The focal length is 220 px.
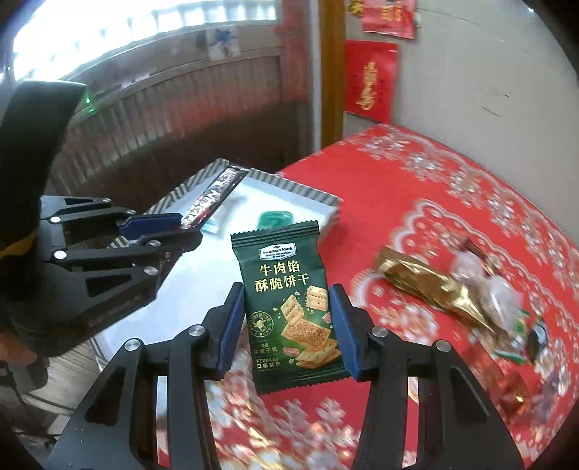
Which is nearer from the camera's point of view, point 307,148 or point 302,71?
point 302,71

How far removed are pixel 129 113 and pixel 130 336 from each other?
38.5 cm

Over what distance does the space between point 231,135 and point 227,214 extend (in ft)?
0.980

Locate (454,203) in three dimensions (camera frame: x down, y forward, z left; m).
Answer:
(-0.058, 0.307, -0.294)

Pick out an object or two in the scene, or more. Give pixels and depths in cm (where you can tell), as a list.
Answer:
- clear-wrapped sweet (498, 296)
- dark green cracker packet (290, 307): 11.3 cm
- stick (214, 197): 17.7 cm
- gold wrapper (427, 286): 19.1 cm
- red patterned tablecloth (416, 188): 33.4 cm
- tray (311, 193): 28.4 cm

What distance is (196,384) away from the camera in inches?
2.02

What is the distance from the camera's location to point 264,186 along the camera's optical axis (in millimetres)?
325

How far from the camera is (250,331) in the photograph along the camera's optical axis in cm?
10.8

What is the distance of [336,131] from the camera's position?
2.295 ft

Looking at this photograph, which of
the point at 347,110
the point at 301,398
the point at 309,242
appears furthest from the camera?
the point at 347,110

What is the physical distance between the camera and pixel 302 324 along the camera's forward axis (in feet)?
0.357

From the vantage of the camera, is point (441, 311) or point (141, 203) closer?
point (441, 311)

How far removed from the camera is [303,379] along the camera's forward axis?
0.325ft

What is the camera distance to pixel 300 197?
298 mm

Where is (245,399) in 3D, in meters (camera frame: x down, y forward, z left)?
(0.145, 0.157, 0.037)

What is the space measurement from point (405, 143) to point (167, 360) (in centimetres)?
58.1

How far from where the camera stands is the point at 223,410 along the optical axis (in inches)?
5.87

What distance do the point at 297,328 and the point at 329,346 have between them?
0.064 feet
